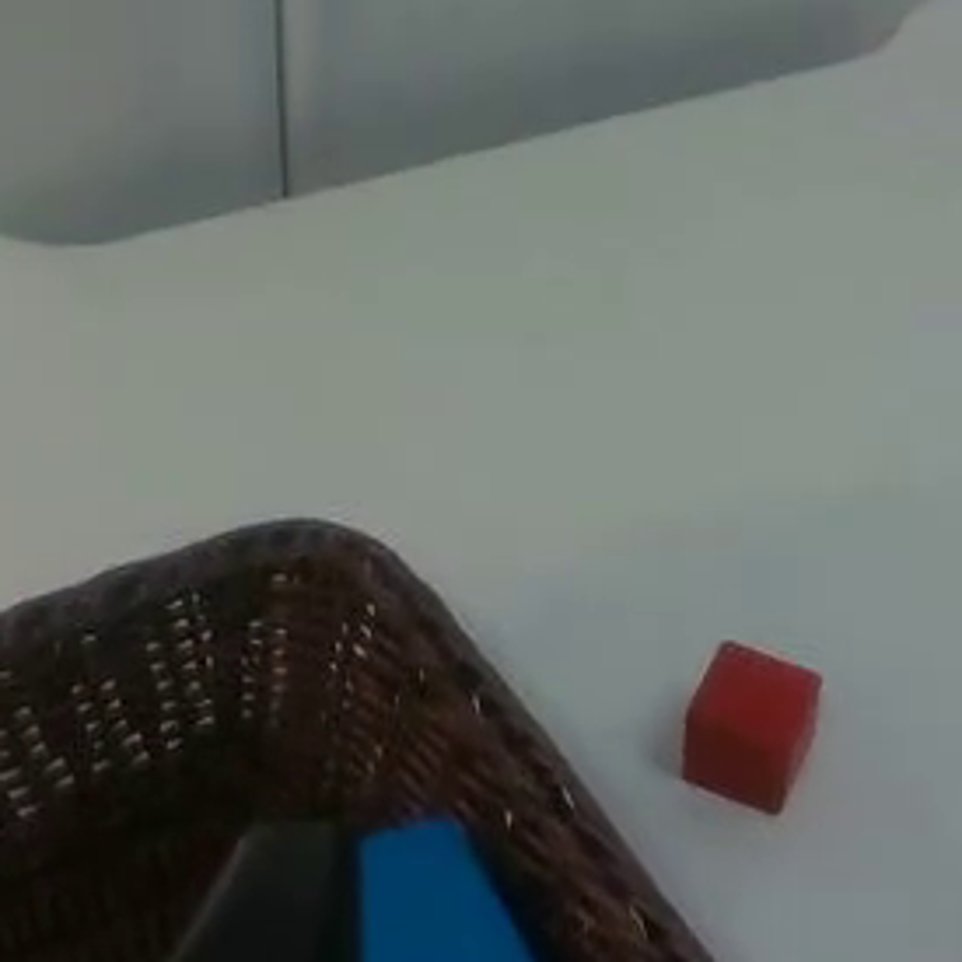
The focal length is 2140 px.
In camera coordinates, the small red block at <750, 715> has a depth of 56.3 cm.
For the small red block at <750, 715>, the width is 3.1 cm.
